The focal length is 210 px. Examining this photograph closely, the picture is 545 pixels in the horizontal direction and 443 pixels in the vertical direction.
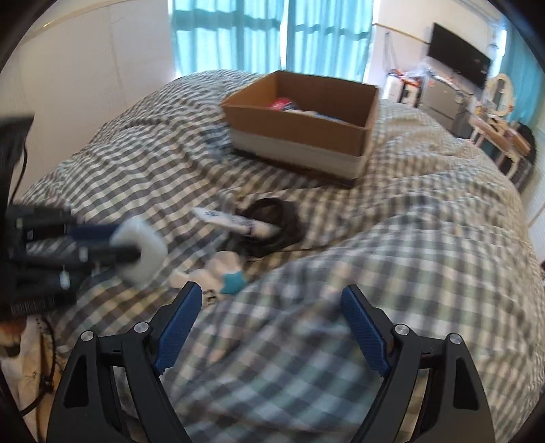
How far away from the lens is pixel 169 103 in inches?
14.03

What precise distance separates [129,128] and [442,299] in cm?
45.2

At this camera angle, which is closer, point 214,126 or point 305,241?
point 305,241

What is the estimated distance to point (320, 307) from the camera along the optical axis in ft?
0.384

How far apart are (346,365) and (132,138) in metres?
0.363

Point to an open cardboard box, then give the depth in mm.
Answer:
[299,132], 256 mm

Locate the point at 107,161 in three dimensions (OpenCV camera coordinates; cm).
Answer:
(-21.4, -8.7, 20.1)

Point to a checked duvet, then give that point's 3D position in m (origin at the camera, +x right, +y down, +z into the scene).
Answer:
[391,272], at (0.077, 0.028, 0.118)

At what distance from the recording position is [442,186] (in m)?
0.238

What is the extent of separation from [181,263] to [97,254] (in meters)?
0.113

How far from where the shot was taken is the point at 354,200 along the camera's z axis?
27.1 centimetres

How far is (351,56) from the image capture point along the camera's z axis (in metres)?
1.570

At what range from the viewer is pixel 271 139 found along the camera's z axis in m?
0.288

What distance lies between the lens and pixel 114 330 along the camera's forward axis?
0.126 meters

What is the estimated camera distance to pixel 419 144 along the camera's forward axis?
0.363 metres

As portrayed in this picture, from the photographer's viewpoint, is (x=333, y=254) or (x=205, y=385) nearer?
(x=205, y=385)

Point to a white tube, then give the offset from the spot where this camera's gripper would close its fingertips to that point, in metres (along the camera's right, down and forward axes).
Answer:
(231, 221), offset (-0.037, -0.043, 0.056)

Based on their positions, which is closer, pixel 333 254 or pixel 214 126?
pixel 333 254

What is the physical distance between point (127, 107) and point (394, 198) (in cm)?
99.0

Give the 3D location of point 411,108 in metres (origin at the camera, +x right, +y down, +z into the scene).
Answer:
(0.437, -0.376, 0.469)
